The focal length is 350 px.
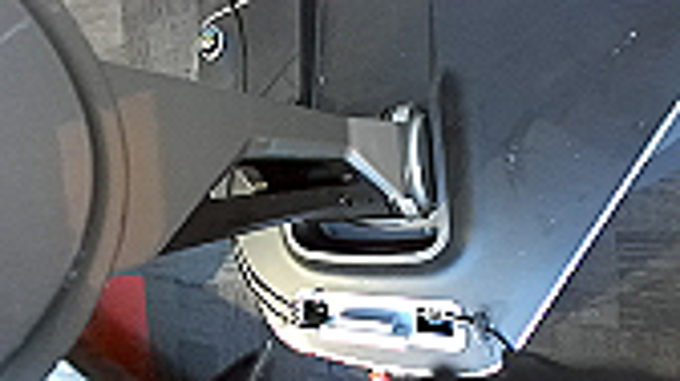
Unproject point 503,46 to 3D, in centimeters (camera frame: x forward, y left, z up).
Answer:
(38.3, -18.9, 16.0)

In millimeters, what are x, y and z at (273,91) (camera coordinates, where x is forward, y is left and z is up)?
(537, 87, 156)

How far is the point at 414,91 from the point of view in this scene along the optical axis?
454 mm

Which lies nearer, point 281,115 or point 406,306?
point 281,115

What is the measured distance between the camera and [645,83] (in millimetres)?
323

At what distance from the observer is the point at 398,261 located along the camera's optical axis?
404 millimetres

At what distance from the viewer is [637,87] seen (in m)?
0.325

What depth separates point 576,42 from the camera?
1.148 ft

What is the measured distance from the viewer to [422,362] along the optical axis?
1.358ft

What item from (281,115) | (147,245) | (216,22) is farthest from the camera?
(216,22)

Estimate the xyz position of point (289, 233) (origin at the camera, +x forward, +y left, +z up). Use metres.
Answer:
(0.474, 0.055, -0.053)

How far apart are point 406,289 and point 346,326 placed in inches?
3.53

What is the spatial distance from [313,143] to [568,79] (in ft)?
0.939

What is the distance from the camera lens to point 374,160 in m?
0.304

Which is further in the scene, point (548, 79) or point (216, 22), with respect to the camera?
point (216, 22)

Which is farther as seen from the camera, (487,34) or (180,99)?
(487,34)

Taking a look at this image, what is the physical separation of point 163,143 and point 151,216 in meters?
0.030

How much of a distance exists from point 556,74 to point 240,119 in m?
0.338

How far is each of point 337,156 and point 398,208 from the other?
0.346 feet

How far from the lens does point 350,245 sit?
0.489 meters

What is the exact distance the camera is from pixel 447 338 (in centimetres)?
39.9

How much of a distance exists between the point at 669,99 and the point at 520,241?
17.9 cm

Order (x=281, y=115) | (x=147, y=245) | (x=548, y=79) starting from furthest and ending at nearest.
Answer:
(x=548, y=79)
(x=281, y=115)
(x=147, y=245)
